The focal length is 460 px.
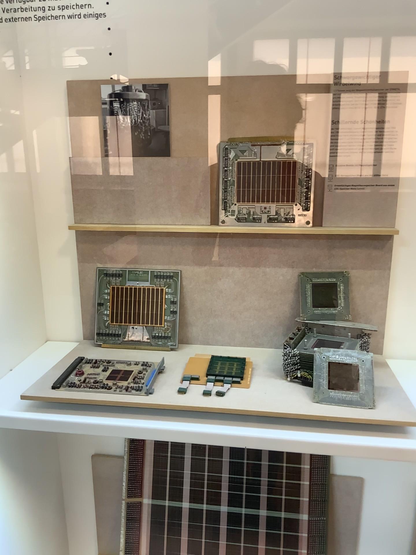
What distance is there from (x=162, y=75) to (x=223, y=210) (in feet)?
1.12

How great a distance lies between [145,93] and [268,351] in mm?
627

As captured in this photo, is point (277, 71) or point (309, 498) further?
point (309, 498)

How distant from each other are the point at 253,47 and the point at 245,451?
951 millimetres

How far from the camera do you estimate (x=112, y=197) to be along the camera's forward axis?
1056 mm

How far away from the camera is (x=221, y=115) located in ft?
3.35

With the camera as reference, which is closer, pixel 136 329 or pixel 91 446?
pixel 136 329

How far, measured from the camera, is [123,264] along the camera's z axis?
959 mm

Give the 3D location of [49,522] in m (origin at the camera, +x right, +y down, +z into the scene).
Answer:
(-0.43, 0.68, 1.26)

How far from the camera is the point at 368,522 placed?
120 centimetres

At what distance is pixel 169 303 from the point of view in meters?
1.02

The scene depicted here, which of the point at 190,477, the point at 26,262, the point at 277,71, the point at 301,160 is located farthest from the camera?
the point at 190,477

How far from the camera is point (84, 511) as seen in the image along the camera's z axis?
1305mm

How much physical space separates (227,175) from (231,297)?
0.89ft

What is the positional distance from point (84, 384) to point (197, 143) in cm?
56

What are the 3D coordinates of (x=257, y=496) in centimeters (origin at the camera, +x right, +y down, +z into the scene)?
(13, 57, 117)

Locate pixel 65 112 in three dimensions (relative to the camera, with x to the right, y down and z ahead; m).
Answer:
(-0.34, -0.38, 1.10)

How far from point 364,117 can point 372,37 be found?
0.14 m

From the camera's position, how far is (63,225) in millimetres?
1128

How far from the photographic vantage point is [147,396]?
2.80 feet

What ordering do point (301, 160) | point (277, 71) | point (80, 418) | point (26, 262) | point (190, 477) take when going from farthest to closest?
point (190, 477), point (26, 262), point (277, 71), point (301, 160), point (80, 418)

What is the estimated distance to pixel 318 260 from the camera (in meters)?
0.94

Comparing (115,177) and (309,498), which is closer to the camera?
(115,177)
